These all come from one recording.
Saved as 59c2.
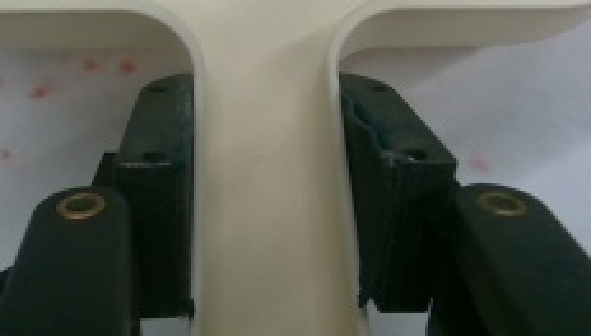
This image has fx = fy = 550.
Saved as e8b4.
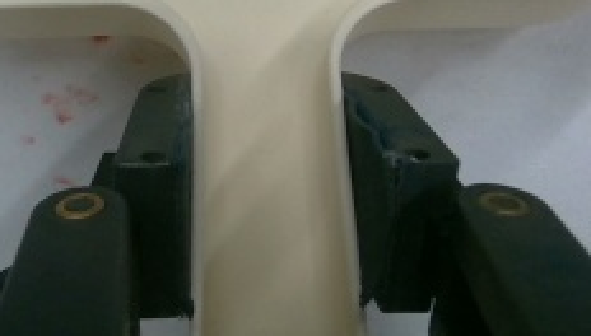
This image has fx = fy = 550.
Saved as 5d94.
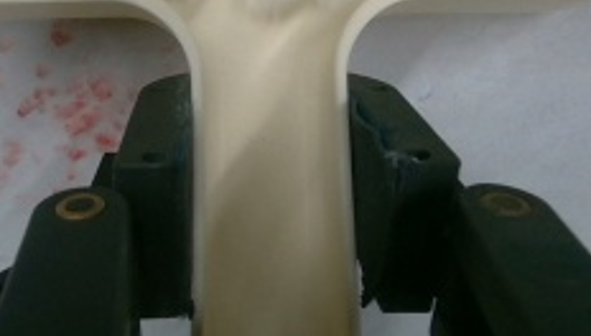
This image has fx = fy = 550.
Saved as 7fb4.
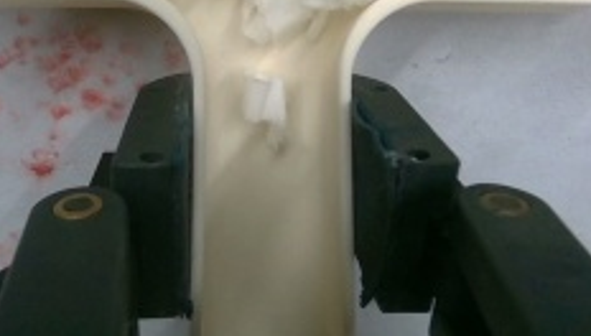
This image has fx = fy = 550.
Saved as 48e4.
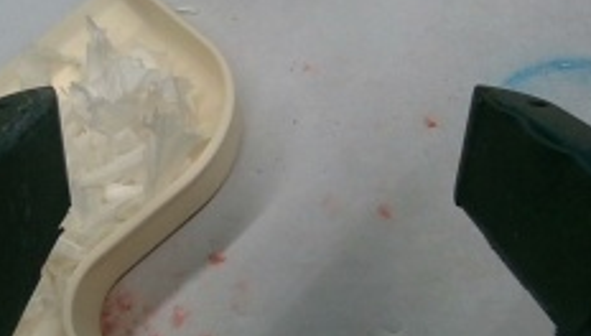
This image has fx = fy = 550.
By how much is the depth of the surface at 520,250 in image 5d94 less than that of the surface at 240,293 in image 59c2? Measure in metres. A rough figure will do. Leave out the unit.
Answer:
0.03
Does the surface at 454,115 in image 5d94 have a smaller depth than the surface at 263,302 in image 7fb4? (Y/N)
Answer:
N
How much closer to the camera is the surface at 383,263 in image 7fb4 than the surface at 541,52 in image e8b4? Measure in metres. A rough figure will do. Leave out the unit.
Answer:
0.06
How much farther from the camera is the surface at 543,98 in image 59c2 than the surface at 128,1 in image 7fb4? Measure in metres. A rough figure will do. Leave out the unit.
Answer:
0.07
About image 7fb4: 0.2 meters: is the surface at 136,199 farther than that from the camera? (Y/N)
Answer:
N
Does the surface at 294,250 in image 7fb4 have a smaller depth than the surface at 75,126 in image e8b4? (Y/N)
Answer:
Y
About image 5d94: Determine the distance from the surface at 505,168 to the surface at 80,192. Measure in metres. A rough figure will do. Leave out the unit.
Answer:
0.09
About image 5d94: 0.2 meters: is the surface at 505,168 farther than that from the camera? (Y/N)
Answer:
N
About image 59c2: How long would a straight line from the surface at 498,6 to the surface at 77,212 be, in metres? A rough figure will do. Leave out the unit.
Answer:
0.08
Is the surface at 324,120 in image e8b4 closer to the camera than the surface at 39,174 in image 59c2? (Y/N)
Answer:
Y
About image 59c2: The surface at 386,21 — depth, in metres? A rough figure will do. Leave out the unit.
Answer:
0.10
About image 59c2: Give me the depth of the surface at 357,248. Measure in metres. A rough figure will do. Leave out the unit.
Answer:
0.09
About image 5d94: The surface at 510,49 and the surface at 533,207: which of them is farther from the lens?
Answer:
surface at 510,49
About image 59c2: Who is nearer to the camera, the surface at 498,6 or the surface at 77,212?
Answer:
surface at 77,212
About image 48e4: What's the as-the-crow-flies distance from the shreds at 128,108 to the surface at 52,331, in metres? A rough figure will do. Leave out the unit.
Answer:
0.06
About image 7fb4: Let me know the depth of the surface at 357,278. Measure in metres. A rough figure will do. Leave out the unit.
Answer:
0.09
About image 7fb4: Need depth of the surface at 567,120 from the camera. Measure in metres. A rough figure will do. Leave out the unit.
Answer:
0.12
